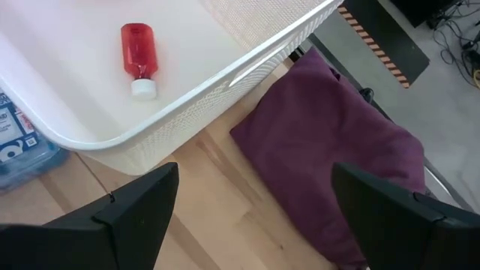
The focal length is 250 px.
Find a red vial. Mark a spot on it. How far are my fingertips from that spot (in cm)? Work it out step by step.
Where the fingertips would meet: pixel (264, 177), depth ~ 10.9 cm
Red vial: pixel (140, 66), depth ~ 31.8 cm
Forward = object depth - fingertip depth = 31.8 - 10.9 = 20.9 cm
Right of the fingertips ~ -14.1 cm
Down from the fingertips ~ -10.9 cm
Straight-line distance = sqrt(forward**2 + right**2 + down**2) = sqrt(20.9**2 + (-14.1)**2 + (-10.9)**2) = 27.5 cm
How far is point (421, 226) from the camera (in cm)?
6.3
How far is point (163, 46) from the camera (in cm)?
36.5
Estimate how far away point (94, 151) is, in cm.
10.4
